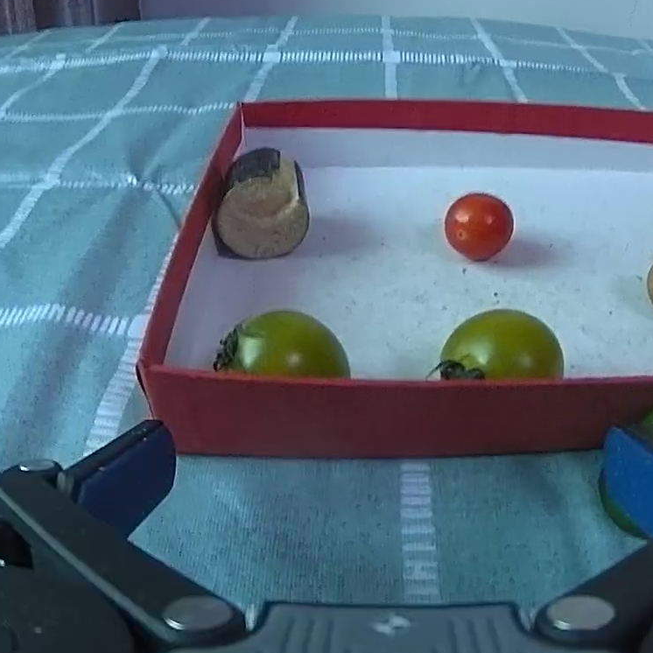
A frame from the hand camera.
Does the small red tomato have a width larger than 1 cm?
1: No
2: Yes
2
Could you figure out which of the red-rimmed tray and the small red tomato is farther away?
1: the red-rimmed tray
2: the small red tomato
1
